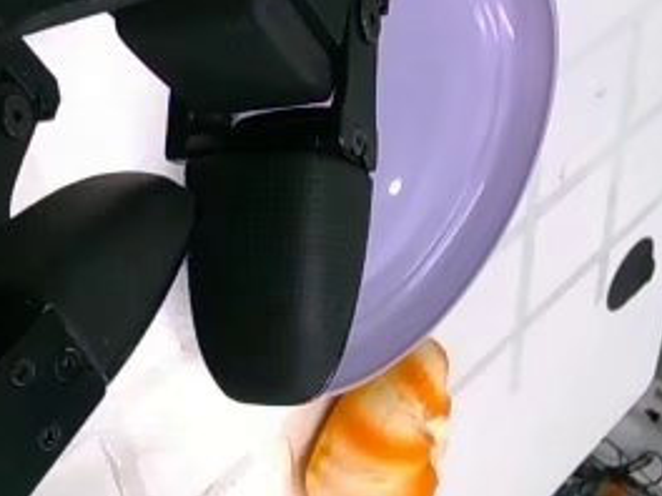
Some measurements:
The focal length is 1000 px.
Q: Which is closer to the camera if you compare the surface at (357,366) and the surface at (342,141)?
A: The surface at (342,141).
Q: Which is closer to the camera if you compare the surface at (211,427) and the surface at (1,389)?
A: The surface at (1,389).
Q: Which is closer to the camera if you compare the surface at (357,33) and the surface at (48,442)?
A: The surface at (48,442).
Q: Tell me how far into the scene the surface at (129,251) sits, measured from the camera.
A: Approx. 11.5 centimeters.
